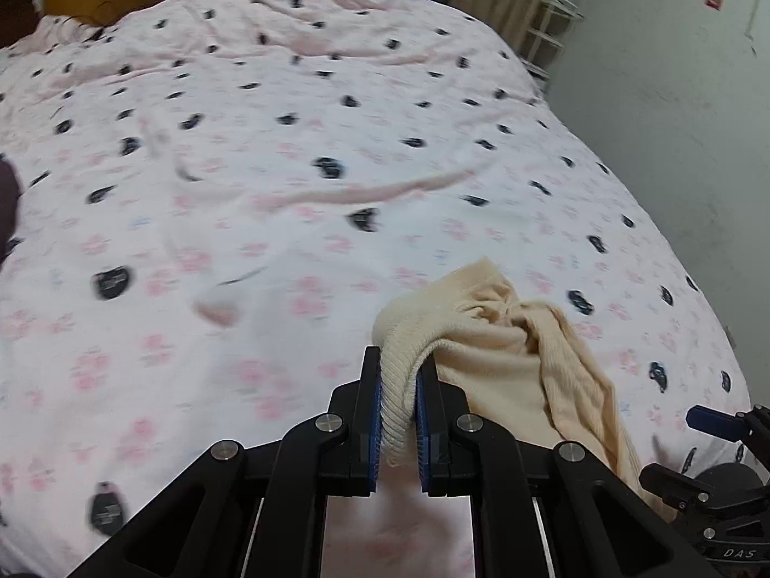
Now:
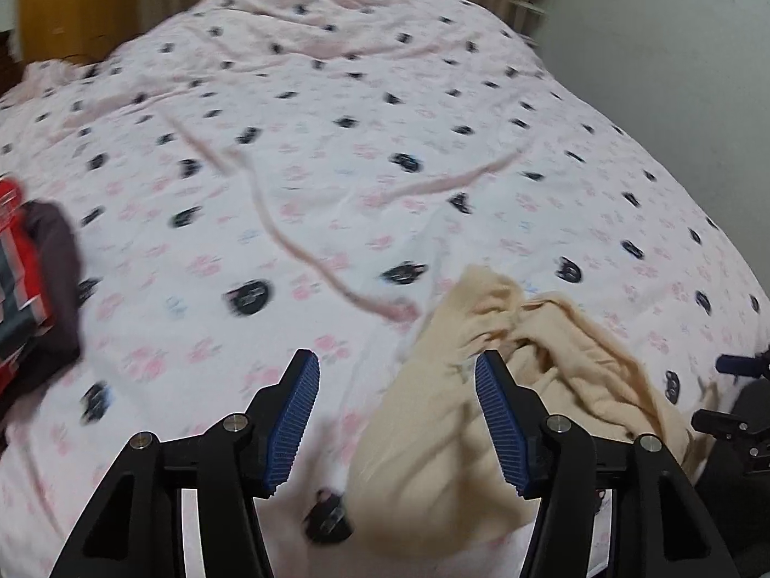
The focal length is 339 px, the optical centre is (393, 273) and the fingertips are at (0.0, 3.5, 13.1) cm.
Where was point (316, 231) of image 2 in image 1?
[196, 227]
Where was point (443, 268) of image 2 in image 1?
[304, 289]
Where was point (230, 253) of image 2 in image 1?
[118, 237]
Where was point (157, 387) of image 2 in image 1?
[19, 349]
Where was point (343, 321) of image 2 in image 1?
[178, 325]
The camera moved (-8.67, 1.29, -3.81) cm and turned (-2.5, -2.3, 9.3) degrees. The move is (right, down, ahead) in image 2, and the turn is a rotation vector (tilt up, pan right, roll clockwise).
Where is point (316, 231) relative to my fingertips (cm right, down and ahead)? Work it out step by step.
Same point in image 1: (196, 227)
Lens distortion: too large to triangulate
Estimated depth ~ 27.7 cm
Right of the camera = (x - centre x) * depth / focal length = (316 - 393) * 27.7 / 339 = -6.3 cm
Down from the camera = (y - centre y) * depth / focal length = (231 - 273) * 27.7 / 339 = -3.4 cm
From the fingertips = (right, down, depth) - fingertips = (-6.3, -3.4, 27.7) - (0.0, 3.5, 13.1) = (-6.3, -6.9, 14.6) cm
Would the fingertips close on that exact spot? no
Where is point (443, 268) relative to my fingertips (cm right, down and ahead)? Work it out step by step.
Same point in image 1: (304, 289)
Lens distortion: small
With the camera's turn undone = (304, 289) rotated by (2.5, 2.3, -9.3) degrees = (321, 287)
Disparity in x = 321 - 443 = -122 px
Pixels from centre = 321 - 393 = -72 px
Depth = (focal length * move right - pixels from centre * move ahead) / disparity = (339 * (-8.67) - (-72) * (-3.81)) / (-122) = (-2939.13 - 274.32) / (-122) = -3213.45 / (-122) = 26.3 cm
Right of the camera = (x - centre x) * depth / focal length = (443 - 393) * 26.3 / 339 = 3.9 cm
Down from the camera = (y - centre y) * depth / focal length = (268 - 273) * 26.3 / 339 = -0.4 cm
From the fingertips = (right, down, depth) - fingertips = (3.9, -0.4, 26.3) - (0.0, 3.5, 13.1) = (3.9, -3.9, 13.2) cm
Would the fingertips close on that exact spot? no
